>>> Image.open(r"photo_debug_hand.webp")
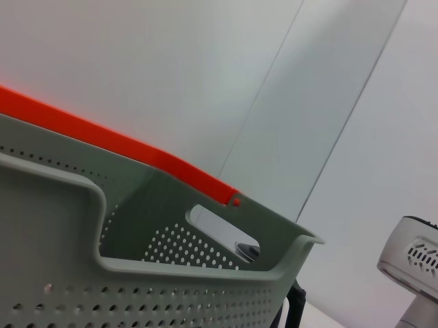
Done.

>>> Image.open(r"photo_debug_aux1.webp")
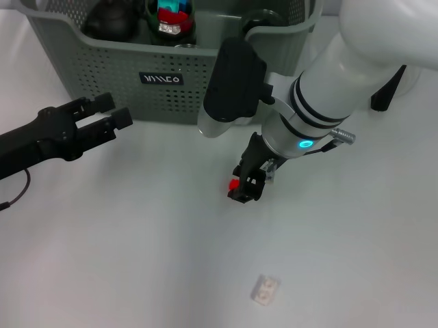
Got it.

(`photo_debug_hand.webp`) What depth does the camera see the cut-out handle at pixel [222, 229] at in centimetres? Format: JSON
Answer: {"answer_cm": 74.2}
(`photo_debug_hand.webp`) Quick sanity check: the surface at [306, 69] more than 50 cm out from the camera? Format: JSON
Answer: {"answer": true}
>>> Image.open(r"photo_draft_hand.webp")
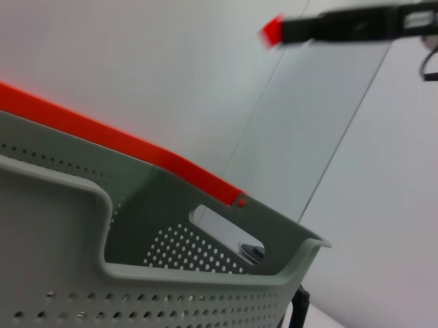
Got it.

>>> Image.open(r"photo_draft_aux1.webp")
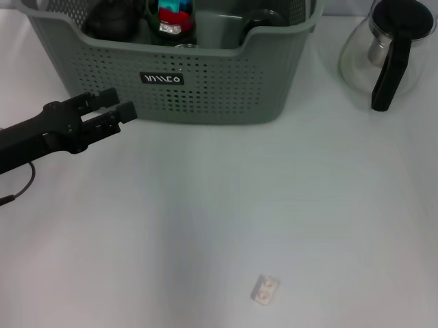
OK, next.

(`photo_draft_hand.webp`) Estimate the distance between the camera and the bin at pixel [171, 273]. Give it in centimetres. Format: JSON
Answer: {"answer_cm": 22.4}
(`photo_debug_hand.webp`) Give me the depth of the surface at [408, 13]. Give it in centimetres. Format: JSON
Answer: {"answer_cm": 90.0}
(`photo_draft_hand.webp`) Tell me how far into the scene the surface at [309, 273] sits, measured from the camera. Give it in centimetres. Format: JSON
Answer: {"answer_cm": 94.3}
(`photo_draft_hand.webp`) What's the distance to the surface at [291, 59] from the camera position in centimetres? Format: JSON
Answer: {"answer_cm": 67.0}
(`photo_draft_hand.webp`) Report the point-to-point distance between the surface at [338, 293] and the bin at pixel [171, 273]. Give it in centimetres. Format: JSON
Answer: {"answer_cm": 76.8}
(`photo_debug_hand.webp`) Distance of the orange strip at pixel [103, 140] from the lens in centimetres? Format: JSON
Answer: {"answer_cm": 47.0}
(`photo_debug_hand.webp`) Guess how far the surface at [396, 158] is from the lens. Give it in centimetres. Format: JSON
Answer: {"answer_cm": 87.6}
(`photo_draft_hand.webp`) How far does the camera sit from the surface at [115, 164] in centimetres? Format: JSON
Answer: {"answer_cm": 47.8}
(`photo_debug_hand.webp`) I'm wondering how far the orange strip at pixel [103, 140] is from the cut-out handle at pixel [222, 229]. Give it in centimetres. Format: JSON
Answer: {"answer_cm": 33.7}
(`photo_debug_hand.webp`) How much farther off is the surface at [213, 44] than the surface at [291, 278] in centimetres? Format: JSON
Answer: {"answer_cm": 18.6}
